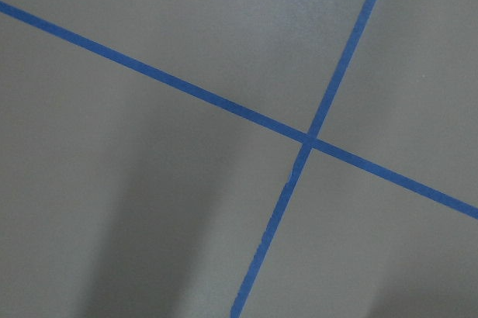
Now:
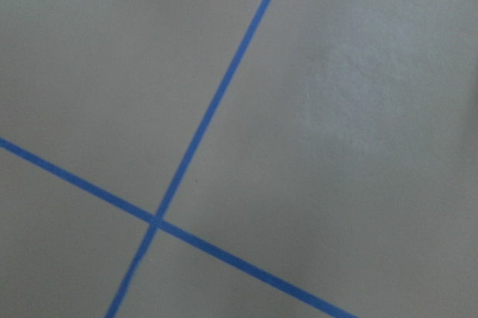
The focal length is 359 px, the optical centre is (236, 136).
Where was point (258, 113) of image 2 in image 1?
out of view
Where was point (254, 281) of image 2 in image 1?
[45, 36]
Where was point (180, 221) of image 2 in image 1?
out of view
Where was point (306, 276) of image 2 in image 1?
[97, 30]
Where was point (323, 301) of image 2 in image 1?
[113, 52]
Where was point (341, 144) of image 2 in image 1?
out of view
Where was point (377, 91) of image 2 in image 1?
out of view
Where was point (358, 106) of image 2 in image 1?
out of view
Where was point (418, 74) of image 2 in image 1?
out of view
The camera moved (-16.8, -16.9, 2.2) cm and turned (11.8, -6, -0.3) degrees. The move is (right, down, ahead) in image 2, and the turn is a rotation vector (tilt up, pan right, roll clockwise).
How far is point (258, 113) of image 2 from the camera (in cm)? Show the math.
Same point in image 1: out of view, so can't triangulate
Depth ≈ 40.6 cm
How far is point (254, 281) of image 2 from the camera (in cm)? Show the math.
Same point in image 1: (45, 36)
Lens distortion: small
Without the rotation = (45, 36) rotated by (-11.8, 6, 0.3) degrees = (97, 114)
Disparity in y = 114 - 281 = -167 px
Pixels from centre = 114 - 136 = -22 px
Depth = (focal length × move down - pixels from centre × move ahead) / disparity = (359 × (-16.9) - (-22) × 2.2) / (-167) = (-6067.1 - (-48.4)) / (-167) = -6018.7 / (-167) = 36.0 cm
